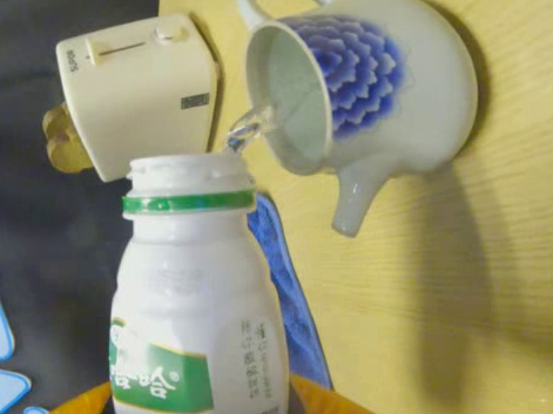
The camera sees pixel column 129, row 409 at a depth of 9.0 cm.
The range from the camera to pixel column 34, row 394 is 42.3 cm.
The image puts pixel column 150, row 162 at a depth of 9.8 cm.
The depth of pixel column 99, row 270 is 50.4 cm.
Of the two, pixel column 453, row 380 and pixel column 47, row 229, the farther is pixel column 47, row 229.
